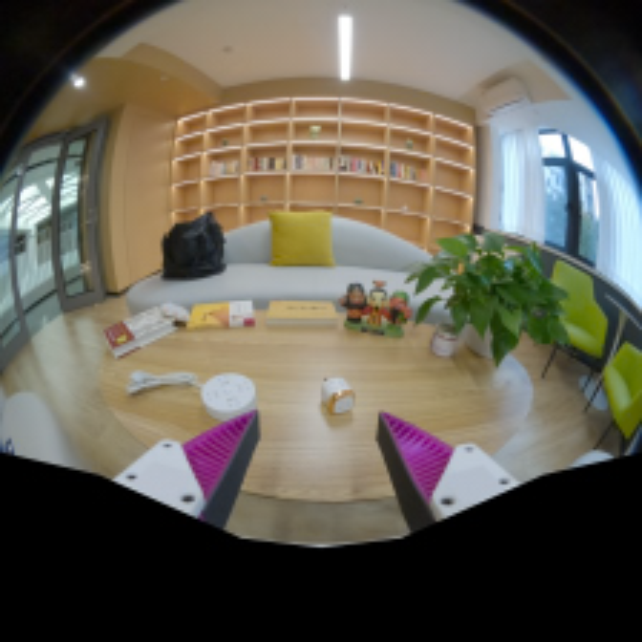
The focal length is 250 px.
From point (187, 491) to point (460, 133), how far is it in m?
3.69

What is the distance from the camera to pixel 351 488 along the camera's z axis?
0.28 m

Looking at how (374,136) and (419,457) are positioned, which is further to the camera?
(374,136)

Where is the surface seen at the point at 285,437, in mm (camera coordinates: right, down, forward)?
(-58, 186, 365)

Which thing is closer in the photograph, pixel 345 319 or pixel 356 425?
pixel 356 425

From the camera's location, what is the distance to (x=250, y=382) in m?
0.44

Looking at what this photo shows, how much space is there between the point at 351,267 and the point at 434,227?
2.00m

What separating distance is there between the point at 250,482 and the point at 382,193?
2996 millimetres

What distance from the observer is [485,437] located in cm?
35.0

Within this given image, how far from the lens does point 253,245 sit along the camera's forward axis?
1.53m

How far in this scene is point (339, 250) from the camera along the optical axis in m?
1.60

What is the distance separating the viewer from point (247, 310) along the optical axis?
73.2 centimetres

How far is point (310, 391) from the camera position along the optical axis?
18.55 inches

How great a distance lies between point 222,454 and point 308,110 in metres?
3.21

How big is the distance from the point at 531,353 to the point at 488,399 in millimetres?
1722

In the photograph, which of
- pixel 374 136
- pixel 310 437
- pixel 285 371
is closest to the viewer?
pixel 310 437

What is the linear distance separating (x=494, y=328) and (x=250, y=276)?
44.97 inches

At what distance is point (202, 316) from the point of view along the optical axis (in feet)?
2.25

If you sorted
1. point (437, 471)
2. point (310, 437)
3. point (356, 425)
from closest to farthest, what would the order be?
point (437, 471)
point (310, 437)
point (356, 425)

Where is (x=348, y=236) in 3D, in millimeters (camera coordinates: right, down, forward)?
(178, -556, 1600)

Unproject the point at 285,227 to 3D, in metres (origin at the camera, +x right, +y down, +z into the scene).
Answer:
(-0.223, -0.567, 1.460)

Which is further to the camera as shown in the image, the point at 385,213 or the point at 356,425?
the point at 385,213

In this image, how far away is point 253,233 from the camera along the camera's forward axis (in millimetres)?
1524
